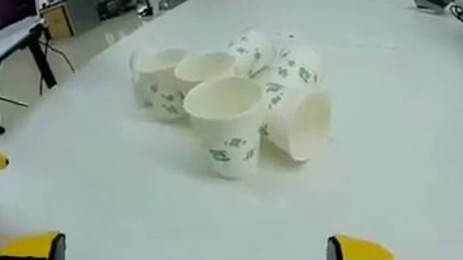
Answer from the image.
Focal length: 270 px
depth of the white paper cup near column 225, row 107
Give it in mm. Answer in JSON.

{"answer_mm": 275}

Figure out the length of the white paper cup near column 225, row 107. Give it in mm. Answer in JSON.

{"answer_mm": 99}

Not the length, the width: how wide is the white paper cup near column 225, row 107 in mm? Answer in JSON.

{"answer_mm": 61}

